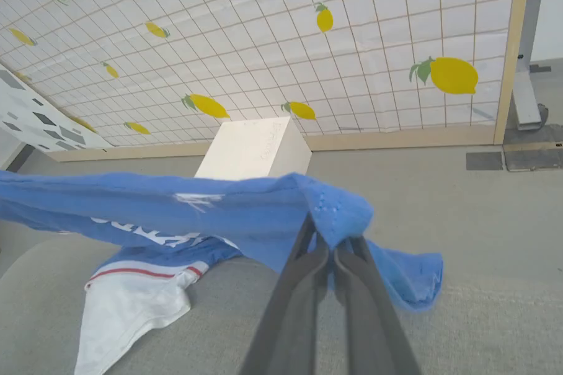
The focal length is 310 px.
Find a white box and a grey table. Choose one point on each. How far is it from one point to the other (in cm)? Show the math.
White box: at (254, 149), depth ≈ 74.4 cm
Grey table: at (511, 348), depth ≈ 20.0 cm
Gap across the image ≈ 34.5 cm
Depth gap = 74.4 − 20.0 = 54.4 cm
Distance = √(gap across the image² + depth gap²) = √(34.5² + 54.4²) = 64.4 cm
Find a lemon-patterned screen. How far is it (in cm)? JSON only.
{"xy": [294, 37], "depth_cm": 57.6}
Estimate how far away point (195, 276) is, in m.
0.320
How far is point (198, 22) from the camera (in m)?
0.596
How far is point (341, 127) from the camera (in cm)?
75.7
